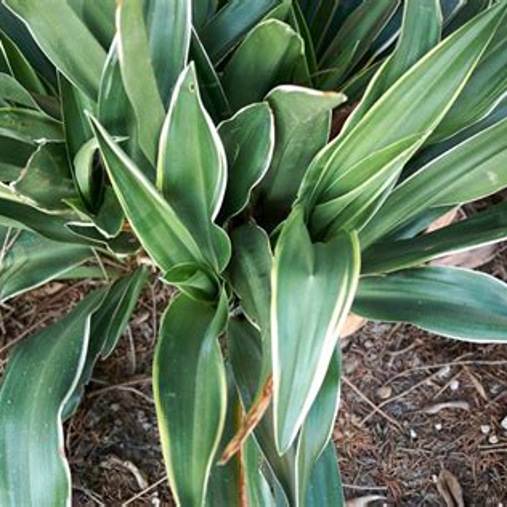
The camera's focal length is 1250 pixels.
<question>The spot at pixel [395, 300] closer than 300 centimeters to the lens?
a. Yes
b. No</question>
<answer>a</answer>
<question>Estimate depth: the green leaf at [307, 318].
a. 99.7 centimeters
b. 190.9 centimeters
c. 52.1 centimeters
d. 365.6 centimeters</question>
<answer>a</answer>
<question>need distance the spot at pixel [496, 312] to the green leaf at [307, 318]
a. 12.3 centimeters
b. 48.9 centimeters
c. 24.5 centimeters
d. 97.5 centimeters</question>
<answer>c</answer>
